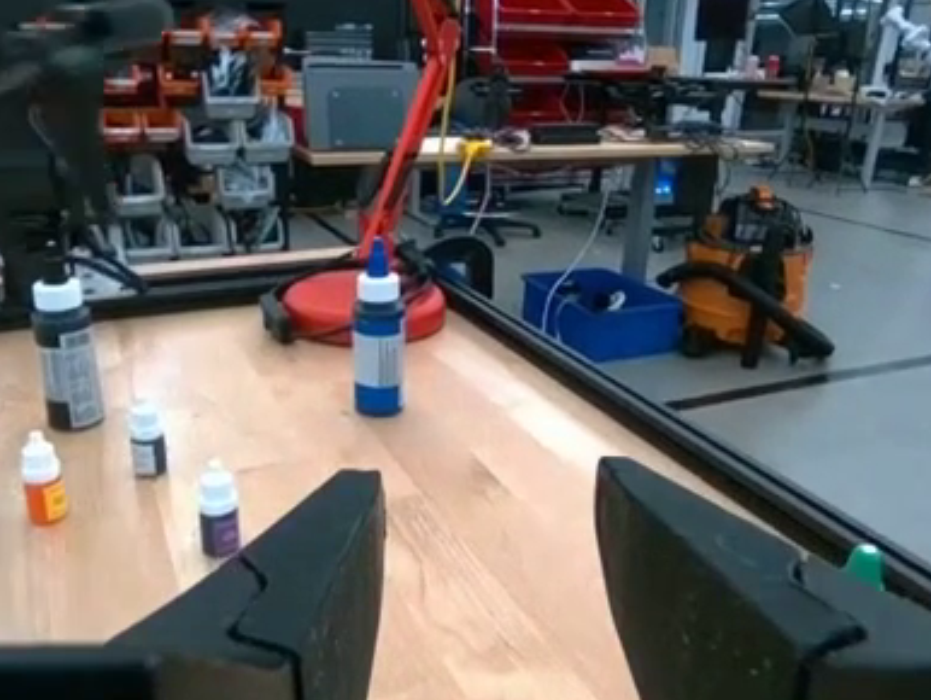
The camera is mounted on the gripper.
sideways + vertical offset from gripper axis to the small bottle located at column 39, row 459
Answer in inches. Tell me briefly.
The gripper should go 8.1 in left and 5.4 in down.
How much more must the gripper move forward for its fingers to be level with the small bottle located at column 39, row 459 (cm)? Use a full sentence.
Moving straight along its axis, the tool tip reaches the level of the small bottle located at column 39, row 459 after 25.9 cm.
